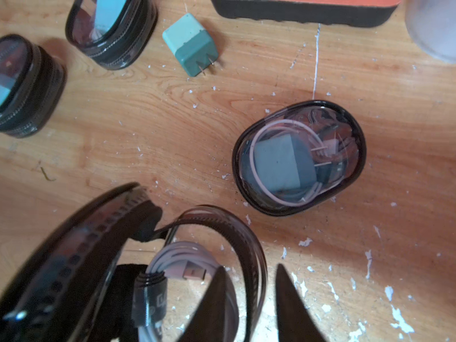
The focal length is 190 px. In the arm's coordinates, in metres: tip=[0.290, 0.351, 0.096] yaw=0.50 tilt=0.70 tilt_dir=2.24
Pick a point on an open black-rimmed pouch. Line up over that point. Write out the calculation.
Open black-rimmed pouch: at (73, 267)
Where the gripper would land: (265, 248)
Offset right in the picture ≈ -0.050 m
Offset up in the picture ≈ 0.013 m (measured in the arm's xy plane; from this camera angle, the point appears below the landing spot)
Picture right, in the arm's axes = (cos(yaw), sin(yaw)) = (cos(0.50), sin(0.50)) = (0.878, 0.479)
Picture up, in the arm's axes = (-sin(yaw), cos(yaw)) = (-0.479, 0.878)
Move = offset right · picture right + offset up · picture up = -0.050 · (0.878, 0.479) + 0.013 · (-0.479, 0.878) = (-0.050, -0.013) m
Target = tip + move = (0.290, 0.351) + (-0.050, -0.013) = (0.240, 0.338) m
Distance to move = √((-0.050)² + (-0.013)²) = 0.052 m
Lined up already (within 0.02 m)? 0.052 ≥ 0.02, so no
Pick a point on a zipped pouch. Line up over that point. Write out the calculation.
Zipped pouch: at (298, 154)
Where the gripper would land: (265, 248)
Offset right in the picture ≈ 0.029 m
Offset up in the picture ≈ 0.072 m
Picture right, in the arm's axes = (cos(yaw), sin(yaw)) = (cos(0.50), sin(0.50)) = (0.878, 0.479)
Picture up, in the arm's axes = (-sin(yaw), cos(yaw)) = (-0.479, 0.878)
Move = offset right · picture right + offset up · picture up = 0.029 · (0.878, 0.479) + 0.072 · (-0.479, 0.878) = (-0.009, 0.077) m
Target = tip + move = (0.290, 0.351) + (-0.009, 0.077) = (0.281, 0.428) m
Distance to move = √((-0.009)² + 0.077²) = 0.078 m
Lined up already (within 0.02 m)? 0.078 ≥ 0.02, so no
